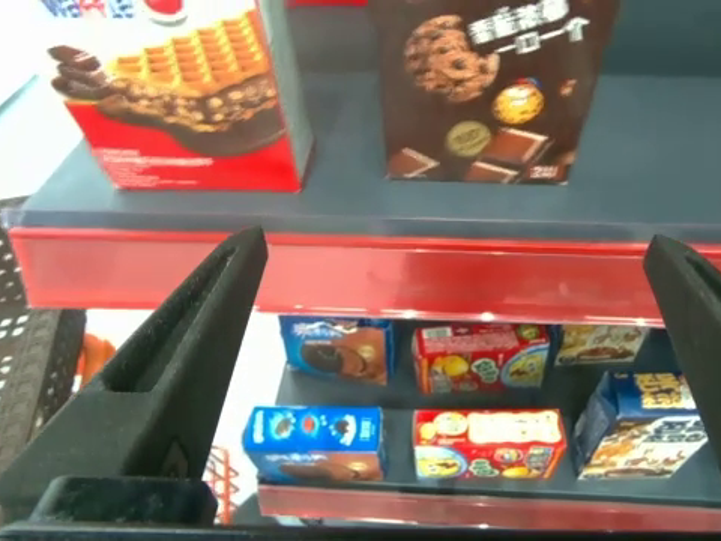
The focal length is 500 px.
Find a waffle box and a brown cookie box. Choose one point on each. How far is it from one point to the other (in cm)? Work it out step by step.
Waffle box: pixel (170, 74), depth ≈ 17.0 cm
Brown cookie box: pixel (451, 65), depth ≈ 17.0 cm
Offset in the image plane ≈ 9.8 cm
Depth offset = 17.0 - 17.0 = 0.0 cm
Total distance = √(offset in the image plane² + depth offset²) = √(9.8² + 0.0²) = 9.8 cm
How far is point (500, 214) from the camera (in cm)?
19.7
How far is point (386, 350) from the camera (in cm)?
48.4
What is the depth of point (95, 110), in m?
0.18
